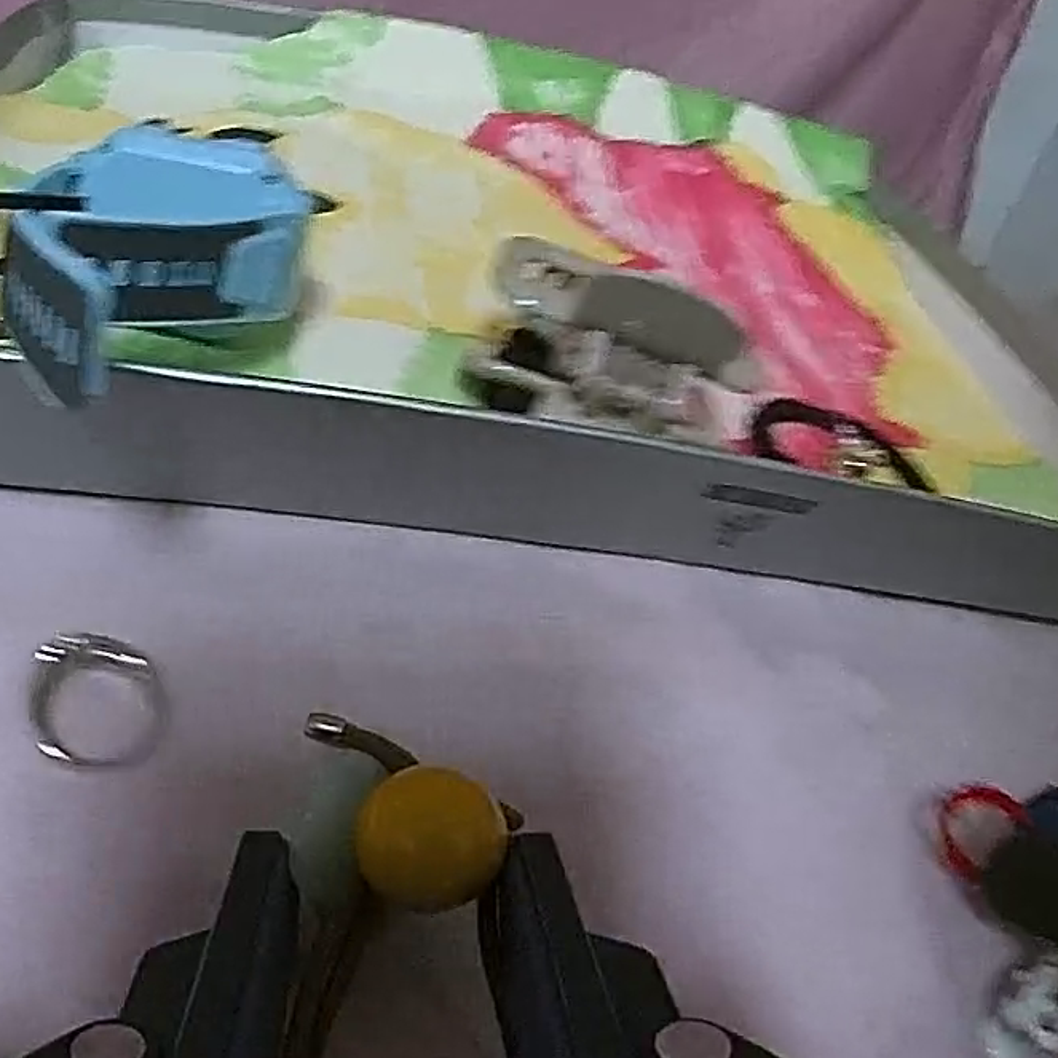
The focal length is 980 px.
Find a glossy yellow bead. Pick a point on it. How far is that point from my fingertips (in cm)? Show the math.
Where the fingertips would meet: at (396, 867), depth ~ 13.1 cm
Glossy yellow bead: at (433, 838), depth ~ 11.2 cm
Ahead = object depth - fingertip depth = 11.2 - 13.1 = -1.9 cm
Right of the fingertips ~ 0.4 cm
Down from the fingertips ~ -0.8 cm
Distance = sqrt(ahead**2 + right**2 + down**2) = sqrt((-1.9)**2 + 0.4**2 + (-0.8)**2) = 2.1 cm
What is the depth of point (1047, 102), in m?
1.011
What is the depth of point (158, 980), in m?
0.091
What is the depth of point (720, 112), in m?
0.349
